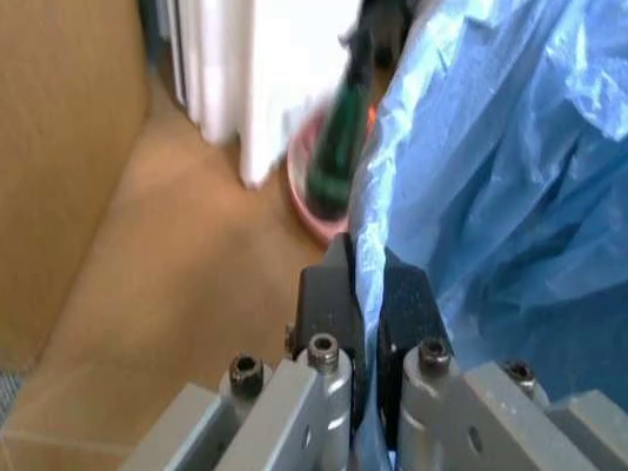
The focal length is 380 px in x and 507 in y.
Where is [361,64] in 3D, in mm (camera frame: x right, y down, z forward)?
(52, -139, 415)

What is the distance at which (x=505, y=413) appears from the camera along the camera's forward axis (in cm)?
6.5

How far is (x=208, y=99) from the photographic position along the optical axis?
20.92 inches

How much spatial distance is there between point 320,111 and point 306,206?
136 millimetres

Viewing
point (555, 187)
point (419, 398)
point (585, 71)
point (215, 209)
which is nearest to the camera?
point (419, 398)

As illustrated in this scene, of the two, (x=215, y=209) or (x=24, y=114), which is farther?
(x=215, y=209)

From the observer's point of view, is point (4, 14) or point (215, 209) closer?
point (4, 14)

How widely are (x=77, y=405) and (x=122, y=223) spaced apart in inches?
6.96

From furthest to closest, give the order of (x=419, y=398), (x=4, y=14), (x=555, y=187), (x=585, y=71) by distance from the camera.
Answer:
1. (x=4, y=14)
2. (x=555, y=187)
3. (x=585, y=71)
4. (x=419, y=398)

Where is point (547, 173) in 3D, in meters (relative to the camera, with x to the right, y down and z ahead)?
(0.119, -0.024, 0.190)

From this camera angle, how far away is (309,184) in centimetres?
50.7

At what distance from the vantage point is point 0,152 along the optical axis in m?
0.31

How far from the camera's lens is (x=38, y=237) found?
37.7cm

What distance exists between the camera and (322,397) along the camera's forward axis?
0.278 feet

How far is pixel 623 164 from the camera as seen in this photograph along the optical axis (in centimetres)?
18.7

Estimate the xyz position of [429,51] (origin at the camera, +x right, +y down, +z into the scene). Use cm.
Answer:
(3.7, -4.4, 12.1)

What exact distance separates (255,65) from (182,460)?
415 mm

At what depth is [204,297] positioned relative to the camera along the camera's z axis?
46.0cm

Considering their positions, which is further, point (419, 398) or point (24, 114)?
point (24, 114)

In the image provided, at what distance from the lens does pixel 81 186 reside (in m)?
0.43

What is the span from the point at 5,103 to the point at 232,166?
0.28 metres

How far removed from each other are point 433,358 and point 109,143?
1.618ft

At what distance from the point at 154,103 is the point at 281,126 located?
21.3 cm
